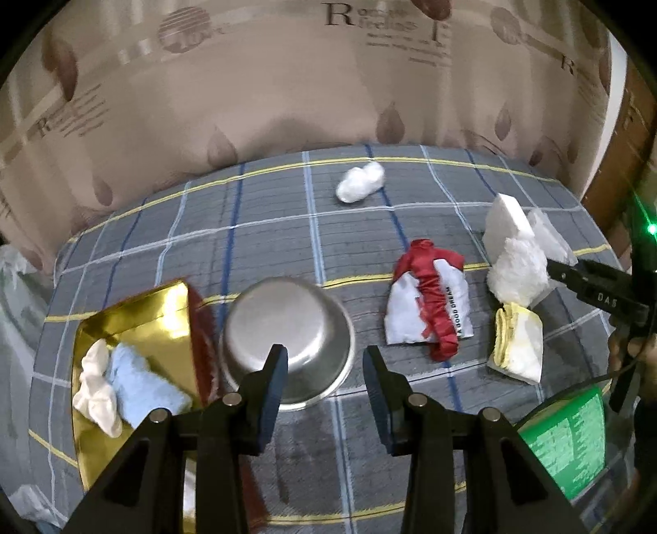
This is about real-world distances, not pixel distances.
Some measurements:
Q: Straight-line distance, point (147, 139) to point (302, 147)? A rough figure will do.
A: roughly 27 cm
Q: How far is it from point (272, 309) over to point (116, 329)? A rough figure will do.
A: 21 cm
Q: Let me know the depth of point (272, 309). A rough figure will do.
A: Looks like 20 cm.
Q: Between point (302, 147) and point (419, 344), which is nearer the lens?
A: Point (419, 344) is closer.
